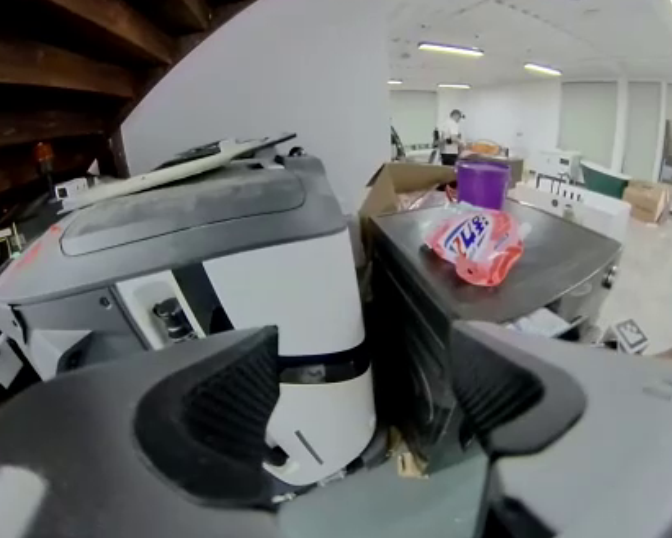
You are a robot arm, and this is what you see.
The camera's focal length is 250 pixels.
- depth order the purple container @ [481, 182] vs the pouch @ [478, 244] - farther: purple container
- viewer distance to the washing machine @ [484, 291] (cm): 41.8
- measured depth of the spot at [432, 4] (cm): 158.8
- farther item, the spot at [175, 79] vs the spot at [517, 224]: spot at [175, 79]
- measured depth of the spot at [183, 143] (cm): 121.1
- direct distance the purple container @ [481, 182]–the washing machine @ [484, 291] (cm): 35.2
